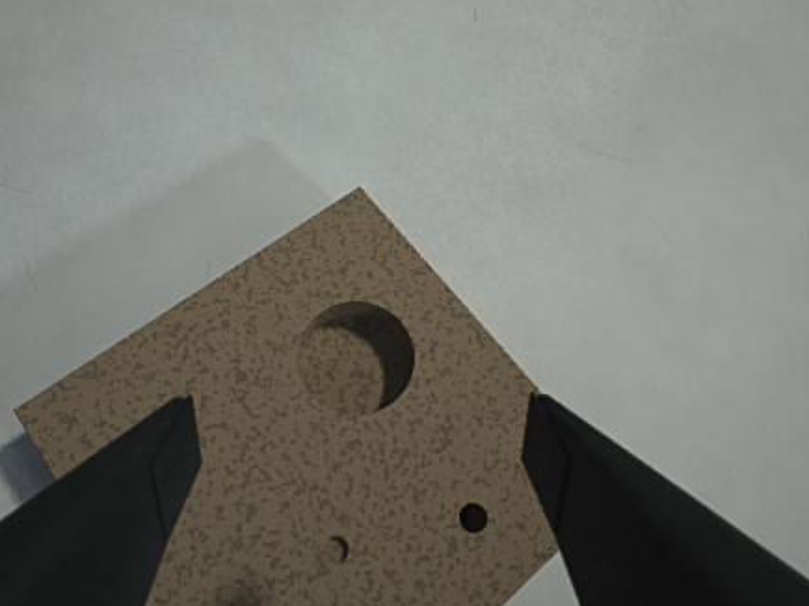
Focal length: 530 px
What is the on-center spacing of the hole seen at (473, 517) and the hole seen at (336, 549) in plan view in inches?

2

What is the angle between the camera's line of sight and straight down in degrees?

22

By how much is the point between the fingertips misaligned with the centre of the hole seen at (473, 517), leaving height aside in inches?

2

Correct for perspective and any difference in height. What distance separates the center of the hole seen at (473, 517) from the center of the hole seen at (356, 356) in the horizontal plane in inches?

3

